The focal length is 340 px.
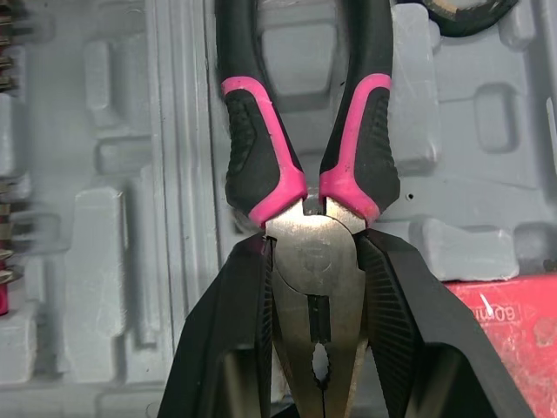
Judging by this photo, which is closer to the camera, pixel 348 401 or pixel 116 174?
pixel 348 401

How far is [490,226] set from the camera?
11.1cm

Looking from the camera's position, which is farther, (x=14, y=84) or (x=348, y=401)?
(x=14, y=84)

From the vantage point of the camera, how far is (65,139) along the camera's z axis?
0.122m

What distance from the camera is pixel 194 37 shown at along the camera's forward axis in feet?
0.384

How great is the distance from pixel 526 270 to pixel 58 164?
164 mm

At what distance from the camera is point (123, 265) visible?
0.376 ft

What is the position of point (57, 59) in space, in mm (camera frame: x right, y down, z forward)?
(-83, -56, 126)

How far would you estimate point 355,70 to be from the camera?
95mm

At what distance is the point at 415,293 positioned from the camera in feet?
0.212

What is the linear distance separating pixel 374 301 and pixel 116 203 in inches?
3.50

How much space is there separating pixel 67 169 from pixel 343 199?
9.9 cm

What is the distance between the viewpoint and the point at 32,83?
0.124 metres

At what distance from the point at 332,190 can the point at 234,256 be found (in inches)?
1.19

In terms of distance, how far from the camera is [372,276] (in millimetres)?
81

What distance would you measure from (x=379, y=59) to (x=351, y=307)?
0.068 m

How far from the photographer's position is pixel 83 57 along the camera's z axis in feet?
0.411

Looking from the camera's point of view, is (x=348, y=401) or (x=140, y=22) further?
(x=140, y=22)

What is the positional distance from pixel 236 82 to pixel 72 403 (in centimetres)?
11.8

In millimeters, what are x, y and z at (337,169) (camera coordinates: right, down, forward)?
(15, -10, 88)

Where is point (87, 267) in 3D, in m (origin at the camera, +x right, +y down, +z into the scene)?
(-0.065, 0.020, 0.114)
